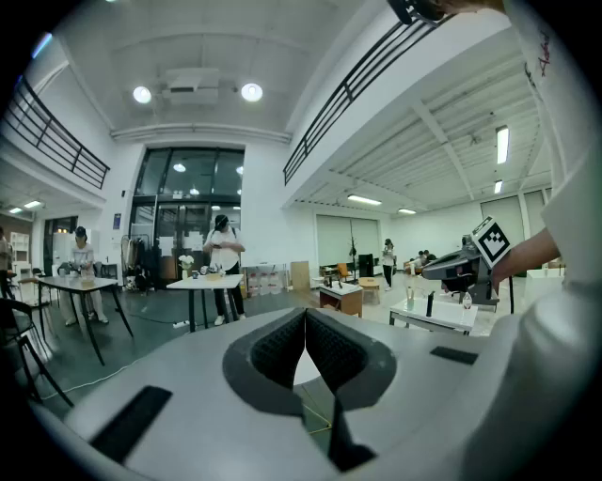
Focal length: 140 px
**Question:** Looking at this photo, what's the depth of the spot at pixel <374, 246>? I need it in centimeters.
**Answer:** Roughly 578.9 centimeters.

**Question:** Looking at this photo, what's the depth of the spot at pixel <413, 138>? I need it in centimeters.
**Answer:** Roughly 155.0 centimeters.

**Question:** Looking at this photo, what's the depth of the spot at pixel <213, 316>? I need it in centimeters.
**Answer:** Roughly 191.7 centimeters.

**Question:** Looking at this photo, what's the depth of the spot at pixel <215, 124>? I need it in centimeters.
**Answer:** Roughly 306.5 centimeters.

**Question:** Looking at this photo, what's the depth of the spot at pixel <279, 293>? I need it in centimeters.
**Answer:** Roughly 338.6 centimeters.

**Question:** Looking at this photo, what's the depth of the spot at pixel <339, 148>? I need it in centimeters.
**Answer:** Roughly 172.2 centimeters.

